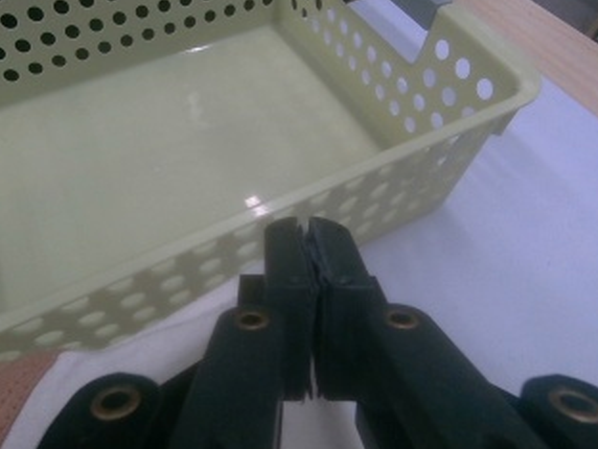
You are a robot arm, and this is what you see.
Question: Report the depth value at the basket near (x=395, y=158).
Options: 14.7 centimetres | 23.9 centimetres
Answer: 14.7 centimetres

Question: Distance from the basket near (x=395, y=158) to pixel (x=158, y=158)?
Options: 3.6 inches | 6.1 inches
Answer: 6.1 inches

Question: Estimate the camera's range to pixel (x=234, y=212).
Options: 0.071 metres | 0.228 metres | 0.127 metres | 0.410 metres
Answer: 0.228 metres

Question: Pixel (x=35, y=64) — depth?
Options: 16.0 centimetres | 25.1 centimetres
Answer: 25.1 centimetres

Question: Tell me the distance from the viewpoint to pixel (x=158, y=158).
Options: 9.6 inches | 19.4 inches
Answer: 9.6 inches

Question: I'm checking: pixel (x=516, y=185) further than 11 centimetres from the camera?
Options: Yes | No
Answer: Yes

